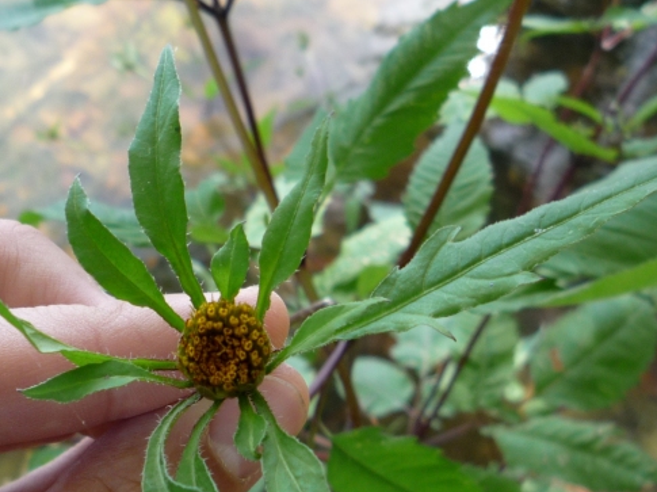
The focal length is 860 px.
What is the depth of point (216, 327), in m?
0.11
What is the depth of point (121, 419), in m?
0.14
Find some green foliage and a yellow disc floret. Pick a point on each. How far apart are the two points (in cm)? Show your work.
Green foliage: at (163, 175), depth ≈ 9.8 cm
Yellow disc floret: at (224, 349), depth ≈ 10.6 cm
Gap across the image ≈ 2.1 cm
Depth gap = 10.6 - 9.8 = 0.8 cm
Total distance = √(gap across the image² + depth gap²) = √(2.1² + 0.8²) = 2.2 cm
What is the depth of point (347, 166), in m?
0.14
